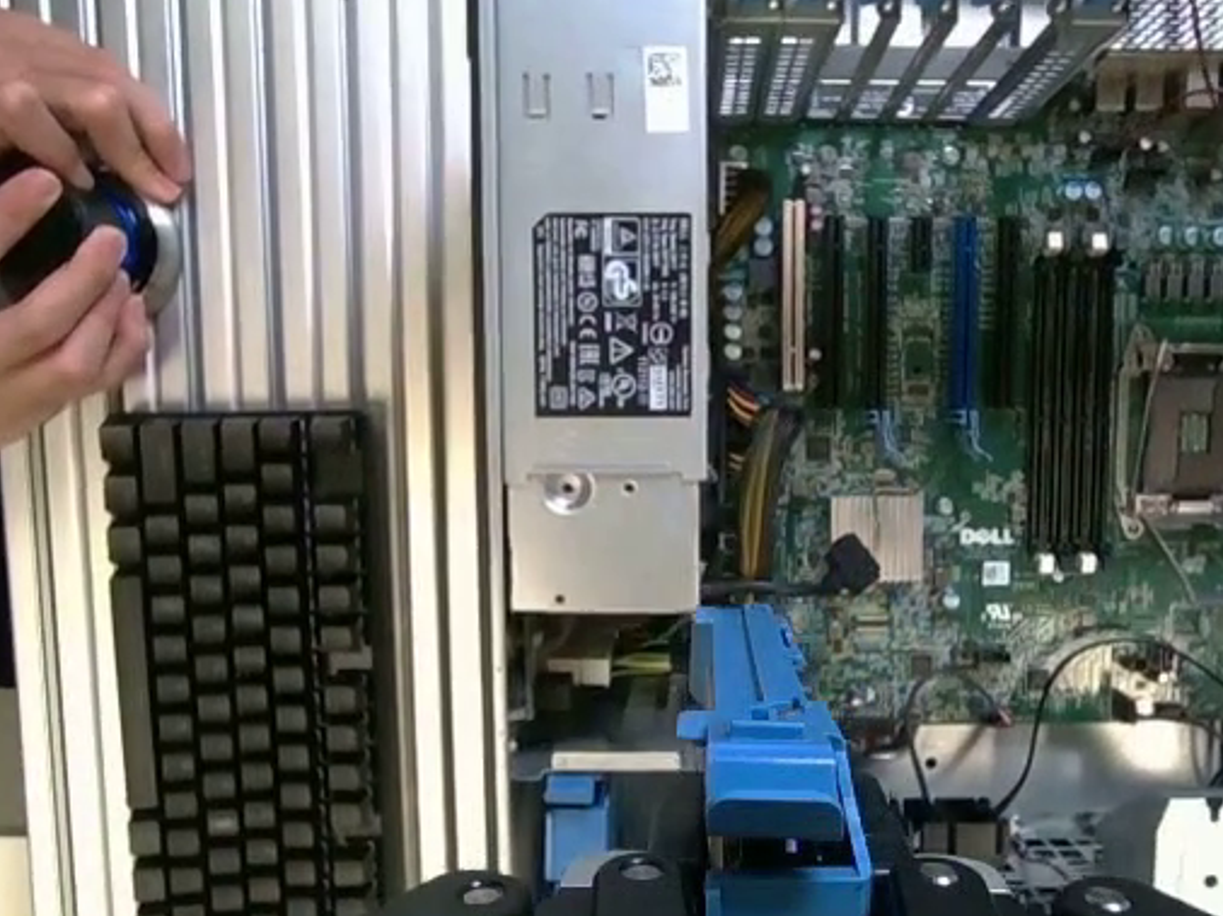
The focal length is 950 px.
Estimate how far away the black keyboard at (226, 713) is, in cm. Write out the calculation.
Physical size ≈ 11.8 cm
Endpoints: (124, 719), (370, 706)
Size in the image = √((370 - 124)² + (719 - 706)²) = 246 px
Distance from the camera = focal length × physical size / size in the image = 950 × 11.8 / 246 = 45.6 cm
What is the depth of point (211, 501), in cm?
44.4
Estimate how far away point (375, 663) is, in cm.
47.2
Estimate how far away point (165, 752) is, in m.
0.459
